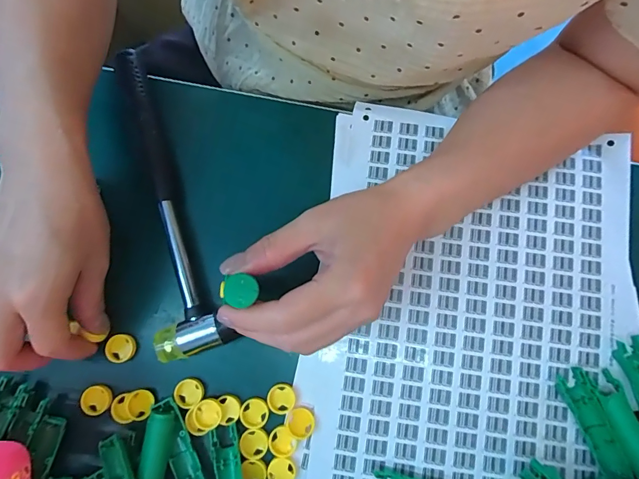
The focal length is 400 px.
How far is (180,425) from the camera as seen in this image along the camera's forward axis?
27.2 centimetres

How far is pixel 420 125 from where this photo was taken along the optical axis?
1.021ft

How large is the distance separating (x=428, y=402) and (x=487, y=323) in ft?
0.228

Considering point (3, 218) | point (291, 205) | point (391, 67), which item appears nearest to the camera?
point (3, 218)

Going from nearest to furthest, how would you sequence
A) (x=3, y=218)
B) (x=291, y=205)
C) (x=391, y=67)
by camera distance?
(x=3, y=218), (x=391, y=67), (x=291, y=205)

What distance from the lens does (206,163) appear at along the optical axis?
1.022 ft

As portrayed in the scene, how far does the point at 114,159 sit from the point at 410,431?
296 millimetres

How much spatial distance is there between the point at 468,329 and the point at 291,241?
0.150 m

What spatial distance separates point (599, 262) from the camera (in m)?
0.288

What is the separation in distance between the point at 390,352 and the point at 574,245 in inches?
6.18

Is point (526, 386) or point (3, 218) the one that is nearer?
point (3, 218)

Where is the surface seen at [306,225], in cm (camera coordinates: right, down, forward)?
(-0.7, -0.8, 22.3)

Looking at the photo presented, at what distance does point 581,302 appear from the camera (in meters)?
0.283

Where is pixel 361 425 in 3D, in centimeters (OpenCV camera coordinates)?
(2.9, 12.9, 27.4)

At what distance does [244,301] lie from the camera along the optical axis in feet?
0.666

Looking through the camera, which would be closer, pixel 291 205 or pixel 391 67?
pixel 391 67

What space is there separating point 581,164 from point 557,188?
2.8cm

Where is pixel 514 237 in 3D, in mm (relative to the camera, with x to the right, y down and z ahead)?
(144, -2, 292)

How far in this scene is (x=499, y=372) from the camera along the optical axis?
27.7 centimetres

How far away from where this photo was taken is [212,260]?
29.3 cm

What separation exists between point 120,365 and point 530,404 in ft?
0.955

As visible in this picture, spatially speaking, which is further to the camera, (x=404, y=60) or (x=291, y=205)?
(x=291, y=205)

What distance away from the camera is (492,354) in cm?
27.8
